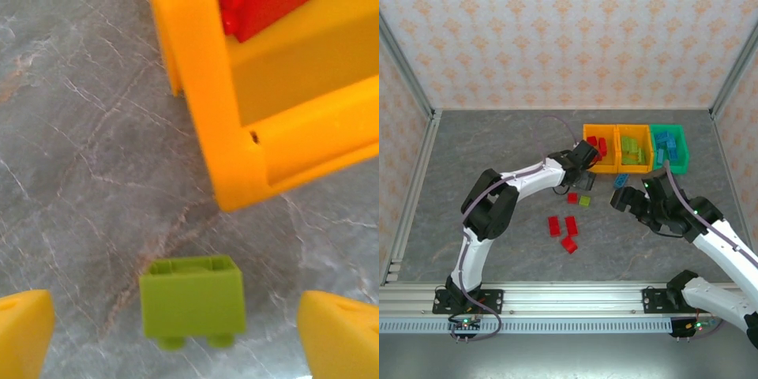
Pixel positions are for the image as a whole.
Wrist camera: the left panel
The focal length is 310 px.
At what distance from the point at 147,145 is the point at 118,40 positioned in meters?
0.05

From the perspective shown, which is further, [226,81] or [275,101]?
[275,101]

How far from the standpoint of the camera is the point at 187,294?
0.10 meters

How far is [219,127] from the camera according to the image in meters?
0.07

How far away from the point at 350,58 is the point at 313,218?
0.216ft

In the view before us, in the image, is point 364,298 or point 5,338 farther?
point 364,298

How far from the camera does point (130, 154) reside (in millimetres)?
129

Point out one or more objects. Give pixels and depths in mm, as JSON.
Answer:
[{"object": "lime green lego", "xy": [192, 298], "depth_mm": 95}]

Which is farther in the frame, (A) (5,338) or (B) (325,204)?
(B) (325,204)

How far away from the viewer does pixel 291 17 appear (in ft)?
0.42

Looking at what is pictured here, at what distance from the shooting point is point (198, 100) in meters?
0.07

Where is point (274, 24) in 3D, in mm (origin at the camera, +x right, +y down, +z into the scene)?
(35, -68, 129)

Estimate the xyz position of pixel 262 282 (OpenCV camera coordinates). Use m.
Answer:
(0.029, 0.037, 0.125)

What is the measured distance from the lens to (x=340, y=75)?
128 millimetres

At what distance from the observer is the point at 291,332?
0.407ft

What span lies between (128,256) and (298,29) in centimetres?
11.6

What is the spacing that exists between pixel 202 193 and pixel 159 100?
0.04m

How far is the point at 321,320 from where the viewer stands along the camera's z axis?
0.08 metres
